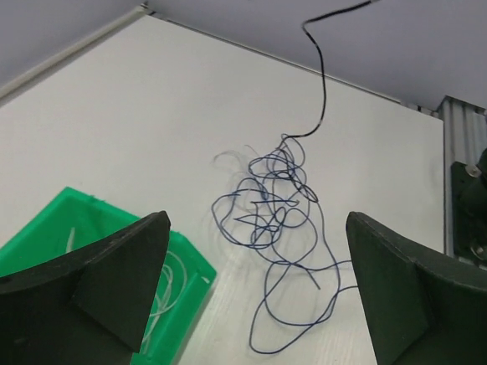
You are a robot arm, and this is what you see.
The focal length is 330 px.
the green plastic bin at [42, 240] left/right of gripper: Left
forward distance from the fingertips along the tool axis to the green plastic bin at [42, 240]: 0.075 m
